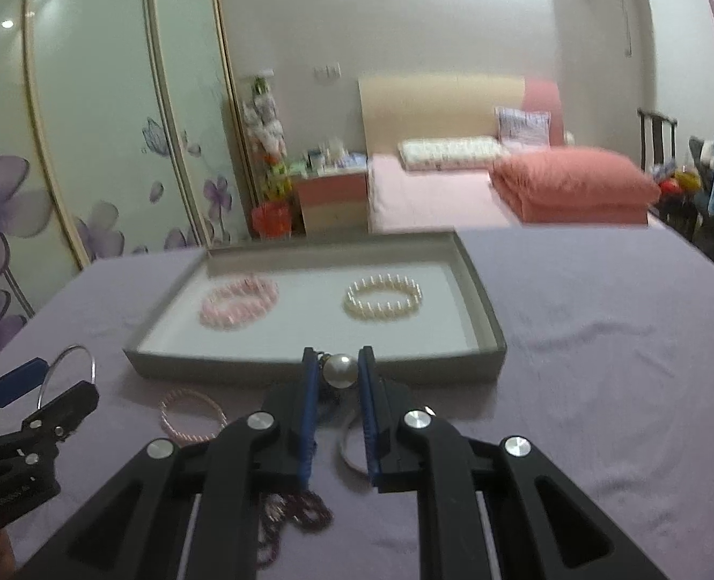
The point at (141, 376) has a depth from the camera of 266 mm.
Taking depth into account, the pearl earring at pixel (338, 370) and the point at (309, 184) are 1997 mm apart.
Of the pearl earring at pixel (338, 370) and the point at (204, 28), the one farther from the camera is the point at (204, 28).
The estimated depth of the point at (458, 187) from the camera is 1502 mm.
